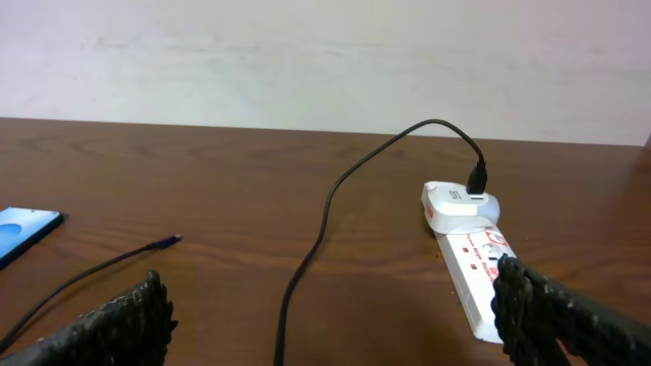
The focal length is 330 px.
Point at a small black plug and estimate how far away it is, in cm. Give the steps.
Location: (478, 178)
Edge pixels: (474, 193), (482, 161)
Size in pixels = √((482 - 474)² + (193 - 161)²) = 33 px
Physical size ≈ 3.3 cm
Distance from the camera = focal length × physical size / size in pixels = 330 × 3.3 / 33 = 33.0 cm
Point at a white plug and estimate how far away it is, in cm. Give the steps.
Location: (462, 212)
Edge pixels: (424, 207), (498, 207)
Size in pixels = 498 - 424 = 74 px
Physical size ≈ 7.1 cm
Distance from the camera = focal length × physical size / size in pixels = 330 × 7.1 / 74 = 31.7 cm
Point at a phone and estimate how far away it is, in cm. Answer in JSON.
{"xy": [27, 224], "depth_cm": 35.8}
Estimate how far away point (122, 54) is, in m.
0.568
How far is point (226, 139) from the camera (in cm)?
58.2
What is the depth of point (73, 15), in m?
0.540
